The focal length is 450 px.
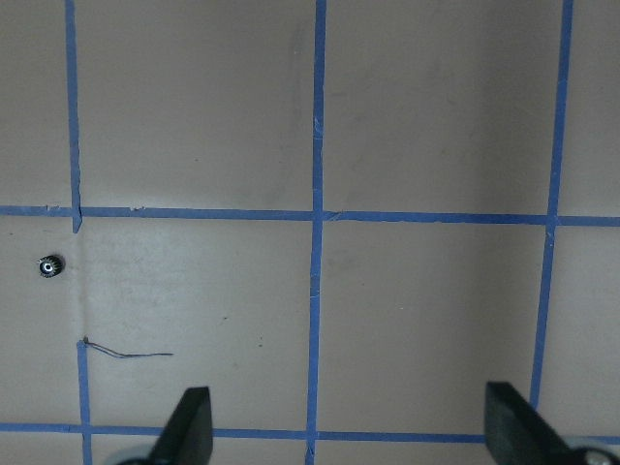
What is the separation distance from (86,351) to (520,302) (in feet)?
1.51

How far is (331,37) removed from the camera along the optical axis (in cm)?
43.5

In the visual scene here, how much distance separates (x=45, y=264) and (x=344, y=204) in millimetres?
312

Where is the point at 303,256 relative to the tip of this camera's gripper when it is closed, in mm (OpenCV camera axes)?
(-20, -33, 304)

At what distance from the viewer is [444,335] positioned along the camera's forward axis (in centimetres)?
47.5

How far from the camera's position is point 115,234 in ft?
1.52

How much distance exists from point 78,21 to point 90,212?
0.608ft

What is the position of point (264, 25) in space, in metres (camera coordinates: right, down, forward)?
(-0.045, -0.199, 0.433)

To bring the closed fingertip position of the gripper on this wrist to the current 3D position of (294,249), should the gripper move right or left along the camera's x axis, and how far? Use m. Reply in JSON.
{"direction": "left", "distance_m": 0.029}

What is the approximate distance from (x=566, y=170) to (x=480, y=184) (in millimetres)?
87

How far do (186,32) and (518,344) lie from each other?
18.22 inches

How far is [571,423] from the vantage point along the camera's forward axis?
1.601 ft

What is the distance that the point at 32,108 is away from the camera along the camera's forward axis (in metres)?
0.45

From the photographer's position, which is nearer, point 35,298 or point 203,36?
point 203,36

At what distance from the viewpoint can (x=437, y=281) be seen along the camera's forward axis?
467 mm

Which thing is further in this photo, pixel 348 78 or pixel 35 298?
pixel 35 298

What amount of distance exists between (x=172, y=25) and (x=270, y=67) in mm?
102

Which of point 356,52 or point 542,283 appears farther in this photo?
point 542,283

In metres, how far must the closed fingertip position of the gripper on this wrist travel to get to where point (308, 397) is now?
0.35

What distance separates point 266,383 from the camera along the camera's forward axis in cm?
48.3

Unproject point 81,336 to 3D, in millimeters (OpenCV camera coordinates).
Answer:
(-244, 111, 477)

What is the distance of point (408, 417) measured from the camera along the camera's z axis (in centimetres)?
48.8

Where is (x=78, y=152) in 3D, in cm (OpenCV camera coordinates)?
(-23.4, -8.0, 45.1)

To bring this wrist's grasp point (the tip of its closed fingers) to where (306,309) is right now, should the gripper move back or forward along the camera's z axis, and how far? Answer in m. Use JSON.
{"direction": "forward", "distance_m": 0.312}

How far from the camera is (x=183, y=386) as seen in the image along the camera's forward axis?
0.48 meters
